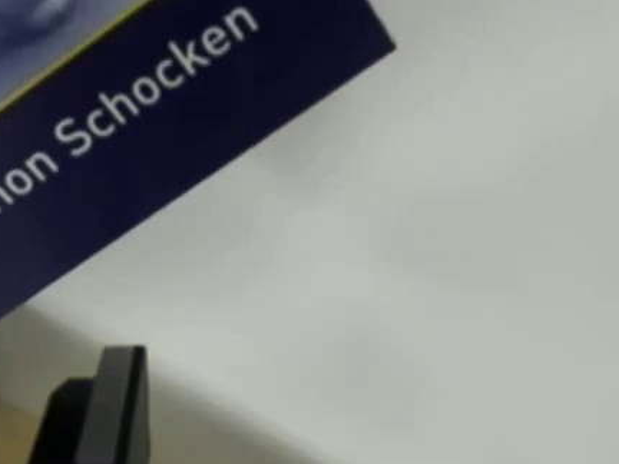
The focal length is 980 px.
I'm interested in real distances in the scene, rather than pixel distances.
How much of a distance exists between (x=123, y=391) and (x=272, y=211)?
0.215ft

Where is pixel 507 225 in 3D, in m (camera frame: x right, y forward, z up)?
(0.040, 0.203, 0.001)

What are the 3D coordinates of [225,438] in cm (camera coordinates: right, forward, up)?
(-1.9, 21.8, -4.6)

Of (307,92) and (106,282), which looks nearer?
(307,92)

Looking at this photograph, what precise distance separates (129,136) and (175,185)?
1.1cm

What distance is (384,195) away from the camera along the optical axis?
0.640 ft

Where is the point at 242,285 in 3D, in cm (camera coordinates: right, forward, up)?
(-1.4, 20.0, -1.1)

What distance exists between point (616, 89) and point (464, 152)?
1.19 inches

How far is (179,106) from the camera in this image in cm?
14.3

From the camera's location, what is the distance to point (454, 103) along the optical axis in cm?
18.8

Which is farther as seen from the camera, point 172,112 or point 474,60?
point 474,60

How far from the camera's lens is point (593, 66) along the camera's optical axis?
190 mm

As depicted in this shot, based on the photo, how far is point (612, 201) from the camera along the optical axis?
205 millimetres

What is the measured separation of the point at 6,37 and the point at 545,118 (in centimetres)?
10.5

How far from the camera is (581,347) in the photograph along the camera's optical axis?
0.222 metres

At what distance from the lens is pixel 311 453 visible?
0.736ft

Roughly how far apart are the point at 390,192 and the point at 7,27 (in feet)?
0.287

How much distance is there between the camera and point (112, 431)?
125mm

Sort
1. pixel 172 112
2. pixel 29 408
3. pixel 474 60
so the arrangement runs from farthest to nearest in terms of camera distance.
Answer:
pixel 29 408, pixel 474 60, pixel 172 112

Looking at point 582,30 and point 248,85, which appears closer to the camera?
point 248,85

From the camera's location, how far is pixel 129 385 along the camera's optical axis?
0.138 m

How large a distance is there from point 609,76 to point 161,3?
0.311 ft

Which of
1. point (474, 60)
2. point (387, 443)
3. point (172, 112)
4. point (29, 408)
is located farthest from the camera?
point (387, 443)
